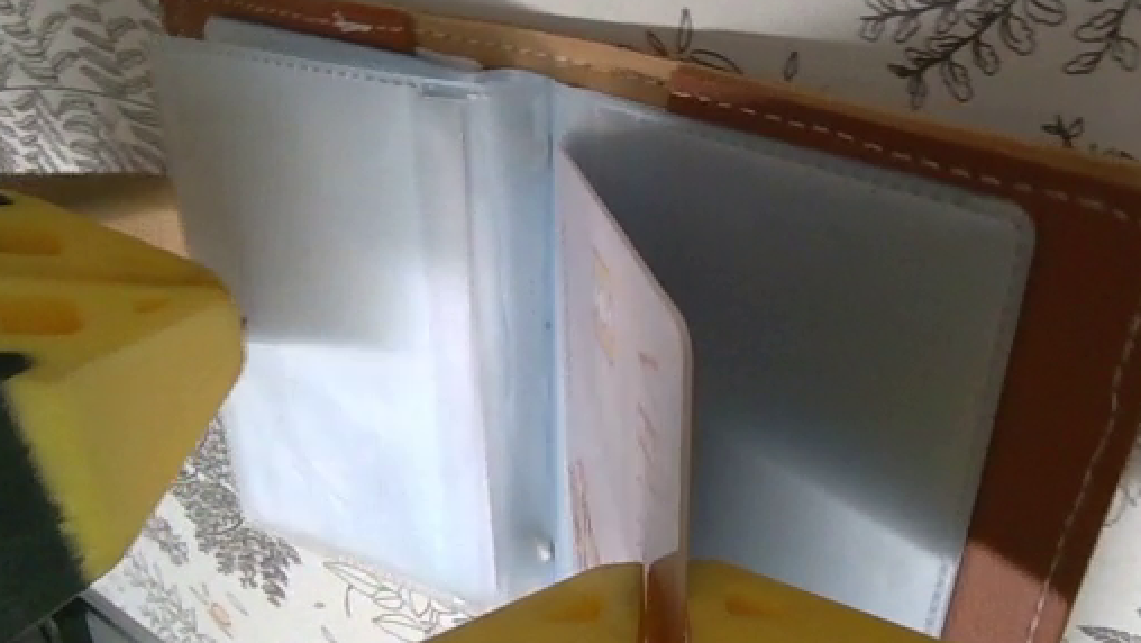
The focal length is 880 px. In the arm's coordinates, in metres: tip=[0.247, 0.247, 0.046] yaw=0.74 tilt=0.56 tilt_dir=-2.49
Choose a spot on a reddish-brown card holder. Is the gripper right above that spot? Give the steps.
Reddish-brown card holder: at (1070, 403)
Where the gripper would land: (774, 464)
Gap right in the image ~ 0.034 m
Gap up in the image ~ 0.018 m
Image right, in the arm's axes = (cos(yaw), sin(yaw)) = (cos(0.74), sin(0.74)) = (0.738, 0.674)
Image up, in the arm's axes = (-sin(yaw), cos(yaw)) = (-0.674, 0.738)
Move = gap right * image right + gap up * image up = 0.034 * (0.738, 0.674) + 0.018 * (-0.674, 0.738) = (0.013, 0.036) m
Target = tip + move = (0.247, 0.247) + (0.013, 0.036) = (0.260, 0.283) m
Distance to move = sqrt(0.013**2 + 0.036**2) = 0.038 m
Lined up (within 0.02 m)? 0.038 >= 0.02, so no
